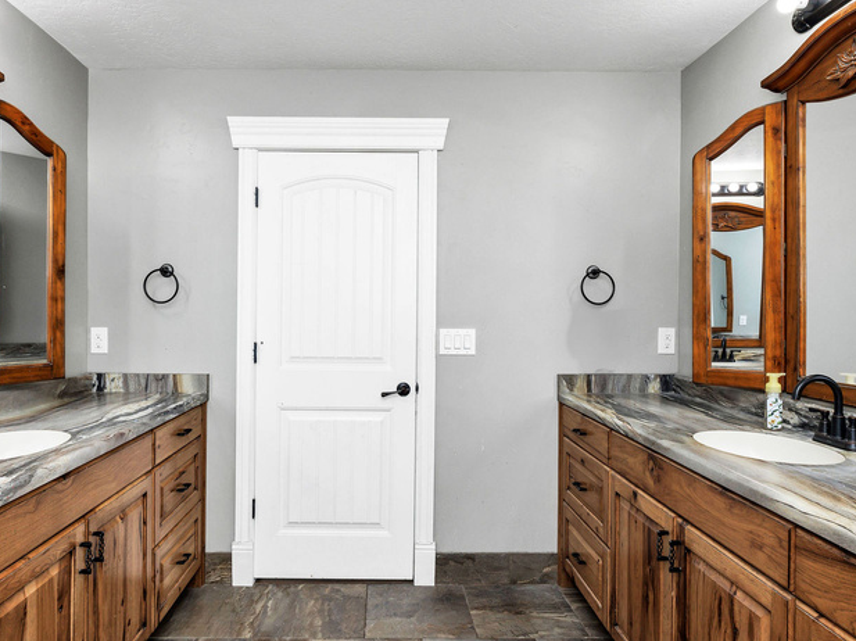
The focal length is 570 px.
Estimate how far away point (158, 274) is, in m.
2.68
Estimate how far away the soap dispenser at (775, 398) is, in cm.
184.9
